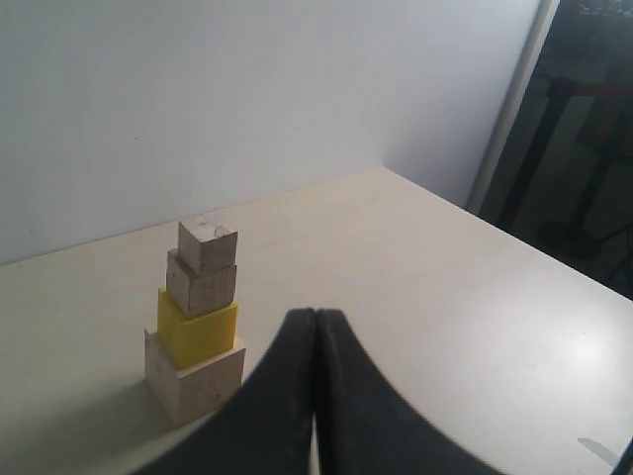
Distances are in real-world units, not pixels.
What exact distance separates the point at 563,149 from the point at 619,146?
11.42 inches

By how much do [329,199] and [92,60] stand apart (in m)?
0.522

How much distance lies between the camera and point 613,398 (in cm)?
65.1

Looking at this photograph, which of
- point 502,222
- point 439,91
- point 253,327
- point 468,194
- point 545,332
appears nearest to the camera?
point 253,327

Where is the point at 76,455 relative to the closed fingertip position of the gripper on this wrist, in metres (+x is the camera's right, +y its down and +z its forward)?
(-0.231, 0.199, 0.354)

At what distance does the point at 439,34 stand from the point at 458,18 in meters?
0.067

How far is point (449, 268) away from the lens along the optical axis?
2.816 feet

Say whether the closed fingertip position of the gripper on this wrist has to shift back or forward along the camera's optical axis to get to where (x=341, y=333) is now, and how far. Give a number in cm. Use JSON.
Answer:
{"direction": "back", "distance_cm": 1.8}

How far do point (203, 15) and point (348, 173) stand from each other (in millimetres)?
529

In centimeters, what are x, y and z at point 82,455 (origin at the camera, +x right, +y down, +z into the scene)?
(-22.4, 23.1, 47.4)

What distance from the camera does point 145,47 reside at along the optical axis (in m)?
0.675

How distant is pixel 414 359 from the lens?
0.655 m

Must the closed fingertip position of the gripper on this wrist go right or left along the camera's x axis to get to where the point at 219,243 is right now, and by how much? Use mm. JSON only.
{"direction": "left", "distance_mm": 88}

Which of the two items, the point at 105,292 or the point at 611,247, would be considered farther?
the point at 611,247

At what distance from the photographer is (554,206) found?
2834 mm

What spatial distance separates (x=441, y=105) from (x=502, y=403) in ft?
2.784

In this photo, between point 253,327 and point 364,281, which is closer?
point 253,327

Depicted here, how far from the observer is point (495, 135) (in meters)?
1.588

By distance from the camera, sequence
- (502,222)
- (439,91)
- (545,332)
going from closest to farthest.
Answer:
1. (545,332)
2. (439,91)
3. (502,222)

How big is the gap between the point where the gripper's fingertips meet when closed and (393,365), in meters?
0.554

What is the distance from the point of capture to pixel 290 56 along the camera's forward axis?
85.4 centimetres

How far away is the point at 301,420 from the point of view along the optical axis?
7.2 cm

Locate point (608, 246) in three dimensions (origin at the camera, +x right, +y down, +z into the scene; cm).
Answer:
(157.3, 16.7, 263.2)

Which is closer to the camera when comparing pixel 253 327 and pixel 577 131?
pixel 253 327

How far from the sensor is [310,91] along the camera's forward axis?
92.5 centimetres

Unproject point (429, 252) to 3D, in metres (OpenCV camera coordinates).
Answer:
(0.211, 0.068, 0.893)

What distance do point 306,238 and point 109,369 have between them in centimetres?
40.0
